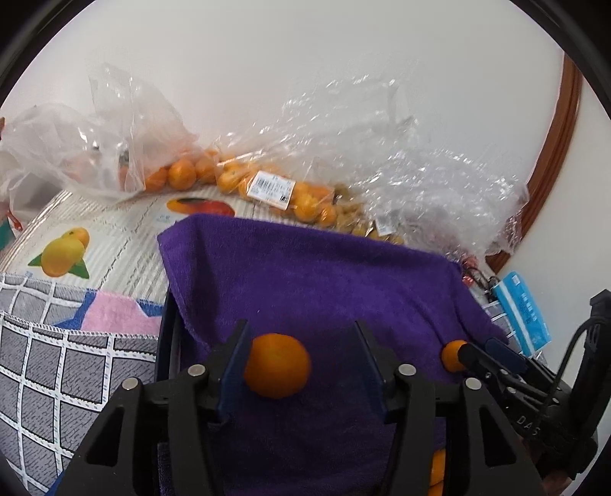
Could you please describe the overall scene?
A black robotic gripper reaches toward a purple cloth-lined area holding several round orange fruits. Behind it, clear plastic bags containing more orange fruits rest on a surface decorated with fruit pictures. A grey checked fabric lies to the left, and a plain pale wall forms the background.

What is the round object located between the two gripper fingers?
An orange fruit.

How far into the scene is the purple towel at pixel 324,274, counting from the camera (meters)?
0.229

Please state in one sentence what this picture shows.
The picture shows black gripper fingers positioned over a purple cloth on which orange fruits are resting, with clear plastic bags of fruit behind it.

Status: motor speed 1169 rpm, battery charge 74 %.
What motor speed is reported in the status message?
The reported motor speed is 1169 rpm.

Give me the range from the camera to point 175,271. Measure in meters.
0.135

